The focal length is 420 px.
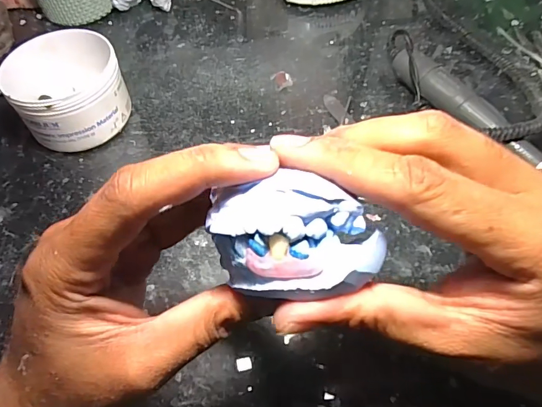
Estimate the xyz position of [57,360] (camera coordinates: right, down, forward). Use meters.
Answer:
(-0.077, 0.056, 0.147)

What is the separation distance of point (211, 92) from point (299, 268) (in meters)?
0.288

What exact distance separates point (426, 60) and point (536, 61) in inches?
4.64

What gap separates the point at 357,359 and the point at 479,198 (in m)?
0.152

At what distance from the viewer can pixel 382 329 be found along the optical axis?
14.5cm

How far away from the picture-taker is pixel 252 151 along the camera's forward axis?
0.141m

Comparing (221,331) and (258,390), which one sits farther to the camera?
(258,390)

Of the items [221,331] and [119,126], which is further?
[119,126]

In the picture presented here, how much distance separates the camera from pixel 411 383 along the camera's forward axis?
9.58 inches

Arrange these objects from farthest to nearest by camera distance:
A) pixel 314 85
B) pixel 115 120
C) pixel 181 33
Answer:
pixel 181 33, pixel 314 85, pixel 115 120

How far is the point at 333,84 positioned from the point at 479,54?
141 mm

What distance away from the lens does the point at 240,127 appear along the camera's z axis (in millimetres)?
360

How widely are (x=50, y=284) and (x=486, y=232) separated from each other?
142 millimetres

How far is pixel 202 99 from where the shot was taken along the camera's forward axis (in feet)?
1.254

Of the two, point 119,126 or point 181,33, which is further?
point 181,33

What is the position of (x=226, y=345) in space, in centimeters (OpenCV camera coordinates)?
(-2.8, 8.6, 25.5)

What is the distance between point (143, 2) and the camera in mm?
477

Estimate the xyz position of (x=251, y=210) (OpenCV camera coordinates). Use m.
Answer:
(-0.007, 0.002, 0.136)

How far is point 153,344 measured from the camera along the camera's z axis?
15.3 centimetres

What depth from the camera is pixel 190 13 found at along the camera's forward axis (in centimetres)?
46.3

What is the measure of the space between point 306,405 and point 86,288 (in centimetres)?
15.1

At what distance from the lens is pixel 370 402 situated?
0.788ft

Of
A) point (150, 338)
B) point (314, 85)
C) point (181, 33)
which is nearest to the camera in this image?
point (150, 338)
